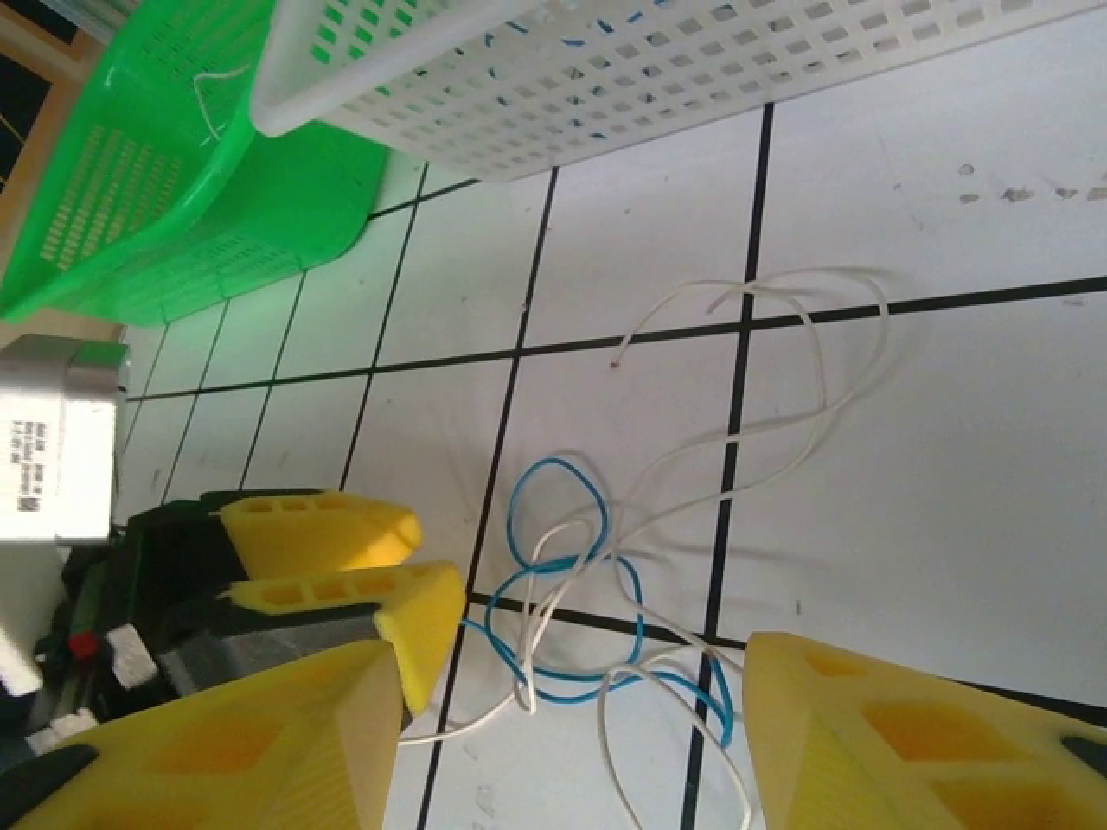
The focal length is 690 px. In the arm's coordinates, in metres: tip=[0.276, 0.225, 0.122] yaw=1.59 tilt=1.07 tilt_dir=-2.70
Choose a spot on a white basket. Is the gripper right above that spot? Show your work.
White basket: pixel (486, 87)
Going straight down, the gripper lands at: (832, 712)
Gap right in the image ≈ -0.051 m
Gap up in the image ≈ 0.193 m
Image right, in the arm's axes = (cos(yaw), sin(yaw)) = (cos(1.59), sin(1.59)) = (-0.019, 1.000)
Image up, in the arm's axes = (-sin(yaw), cos(yaw)) = (-1.000, -0.019)
Move = gap right · image right + gap up · image up = -0.051 · (-0.019, 1.000) + 0.193 · (-1.000, -0.019) = (-0.192, -0.055) m
Goal = tip + move = (0.276, 0.225) + (-0.192, -0.055) = (0.084, 0.170) m
Length of the move = √((-0.192)² + (-0.055)²) = 0.200 m
Lined up (within 0.02 m)? 0.200 ≥ 0.02, so no
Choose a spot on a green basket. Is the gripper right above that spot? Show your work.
Green basket: pixel (159, 220)
Going straight down, the gripper lands at: (832, 712)
Gap right in the image ≈ -0.234 m
Gap up in the image ≈ 0.220 m
Image right, in the arm's axes = (cos(yaw), sin(yaw)) = (cos(1.59), sin(1.59)) = (-0.019, 1.000)
Image up, in the arm's axes = (-sin(yaw), cos(yaw)) = (-1.000, -0.019)
Move = gap right · image right + gap up · image up = -0.234 · (-0.019, 1.000) + 0.220 · (-1.000, -0.019) = (-0.216, -0.238) m
Goal = tip + move = (0.276, 0.225) + (-0.216, -0.238) = (0.060, -0.013) m
Length of the move = √((-0.216)² + (-0.238)²) = 0.321 m
Lined up (within 0.02 m)? 0.321 ≥ 0.02, so no
